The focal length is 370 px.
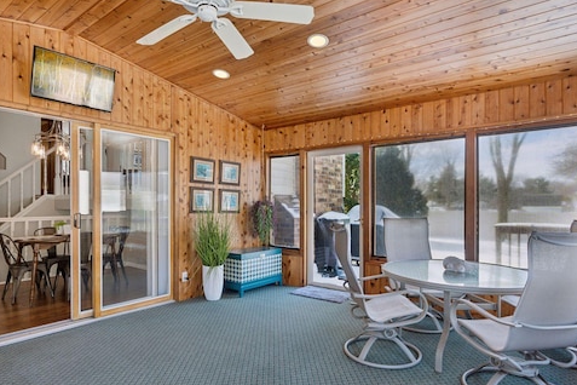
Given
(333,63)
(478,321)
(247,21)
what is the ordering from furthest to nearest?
(333,63) → (247,21) → (478,321)

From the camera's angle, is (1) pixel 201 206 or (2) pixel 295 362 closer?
(2) pixel 295 362

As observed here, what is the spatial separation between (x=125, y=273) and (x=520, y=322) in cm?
388

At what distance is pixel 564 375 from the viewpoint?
2765 mm

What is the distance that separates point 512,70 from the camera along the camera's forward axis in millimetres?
3677

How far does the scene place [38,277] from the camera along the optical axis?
481 cm

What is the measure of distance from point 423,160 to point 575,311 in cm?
269

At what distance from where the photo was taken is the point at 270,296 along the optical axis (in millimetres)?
4955

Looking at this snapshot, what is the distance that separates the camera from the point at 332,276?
5.57 meters

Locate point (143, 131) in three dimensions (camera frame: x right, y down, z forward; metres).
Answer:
(-1.74, -0.73, 4.35)

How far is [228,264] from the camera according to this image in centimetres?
505

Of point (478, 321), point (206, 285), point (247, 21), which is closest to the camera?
point (478, 321)

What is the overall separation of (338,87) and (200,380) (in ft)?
11.0

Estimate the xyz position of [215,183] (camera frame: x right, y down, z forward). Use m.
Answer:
(-1.05, -0.13, 5.24)

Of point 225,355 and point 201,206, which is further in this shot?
point 201,206

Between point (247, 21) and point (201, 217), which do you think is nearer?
point (247, 21)

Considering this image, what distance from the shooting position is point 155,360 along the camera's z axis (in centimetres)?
285

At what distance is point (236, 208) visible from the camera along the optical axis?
5.58 m

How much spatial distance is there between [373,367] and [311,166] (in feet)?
10.9

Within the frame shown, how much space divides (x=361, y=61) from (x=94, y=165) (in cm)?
297

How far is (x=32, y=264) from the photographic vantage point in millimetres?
4483

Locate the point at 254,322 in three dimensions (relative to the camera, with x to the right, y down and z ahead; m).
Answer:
(-0.36, 1.37, 3.82)

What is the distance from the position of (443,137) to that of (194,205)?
321 centimetres
